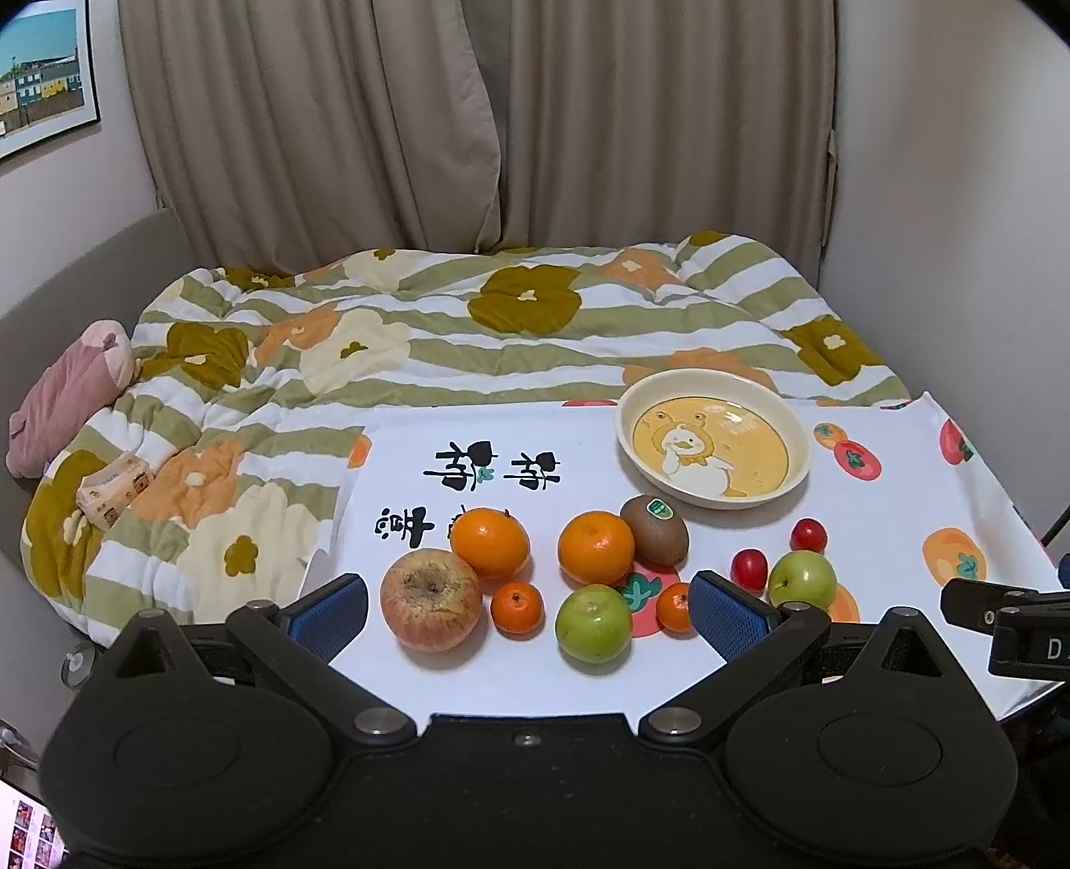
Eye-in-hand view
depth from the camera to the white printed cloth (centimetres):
33
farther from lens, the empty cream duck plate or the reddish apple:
empty cream duck plate
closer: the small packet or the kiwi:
kiwi
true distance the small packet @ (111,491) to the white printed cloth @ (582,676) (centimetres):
84
